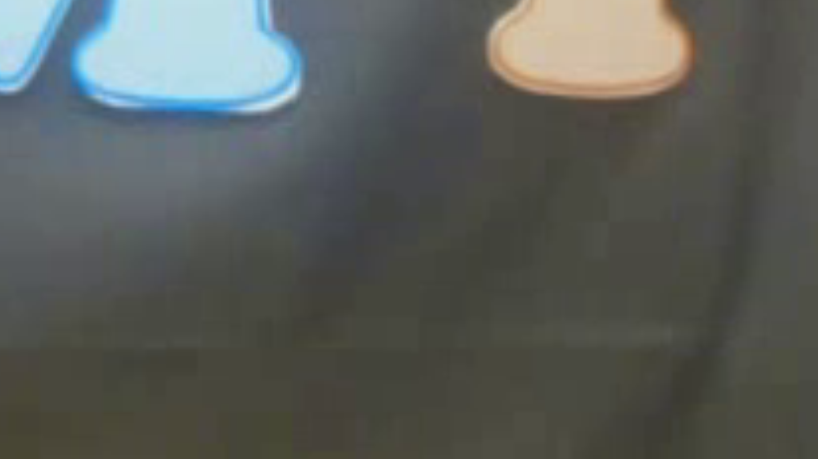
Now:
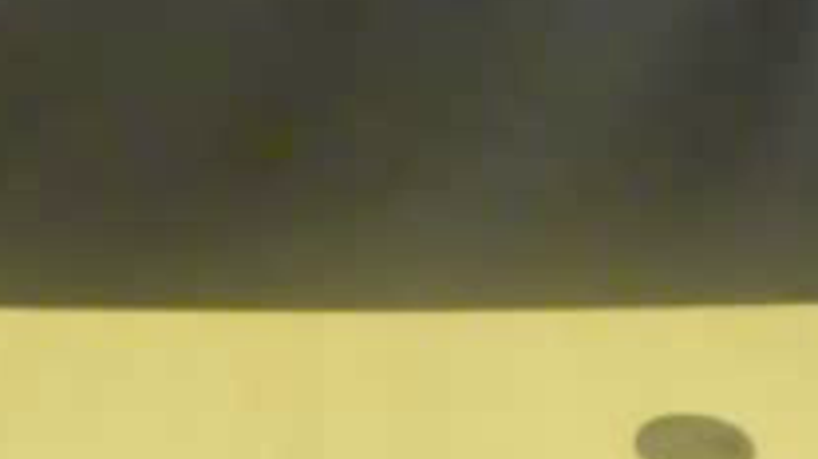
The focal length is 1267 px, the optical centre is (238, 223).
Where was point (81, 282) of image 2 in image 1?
out of view
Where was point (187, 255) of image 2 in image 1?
out of view
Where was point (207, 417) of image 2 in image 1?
out of view
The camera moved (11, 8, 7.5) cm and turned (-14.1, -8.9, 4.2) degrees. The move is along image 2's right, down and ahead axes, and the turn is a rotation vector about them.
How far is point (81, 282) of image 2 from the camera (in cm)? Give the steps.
In image 1: out of view, so can't triangulate
Estimated depth: about 86.4 cm
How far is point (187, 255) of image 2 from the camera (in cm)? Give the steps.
In image 1: out of view, so can't triangulate
Estimated depth: about 85.0 cm
